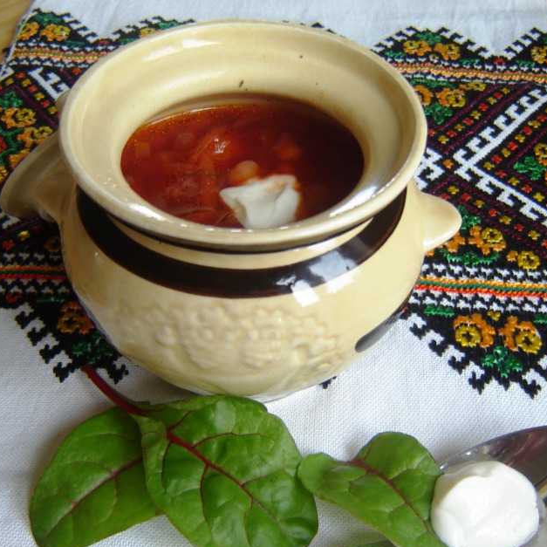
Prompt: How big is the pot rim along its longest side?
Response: Around 4.0 in, longest side.

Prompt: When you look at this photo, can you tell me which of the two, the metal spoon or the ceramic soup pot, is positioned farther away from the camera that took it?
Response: That would be the metal spoon.

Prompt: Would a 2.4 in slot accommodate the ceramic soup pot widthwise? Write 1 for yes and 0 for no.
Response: 0

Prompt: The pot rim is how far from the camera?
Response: The depth is 11.1 in.

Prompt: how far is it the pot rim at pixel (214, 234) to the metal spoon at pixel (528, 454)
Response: approx 5.4 in

